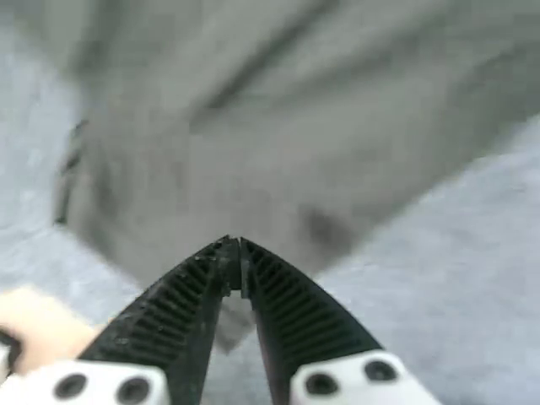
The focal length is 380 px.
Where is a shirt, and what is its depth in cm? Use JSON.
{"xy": [278, 126], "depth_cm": 17.0}
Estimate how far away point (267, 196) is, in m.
0.183
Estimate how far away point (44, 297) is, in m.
0.193
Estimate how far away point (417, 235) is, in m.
0.196
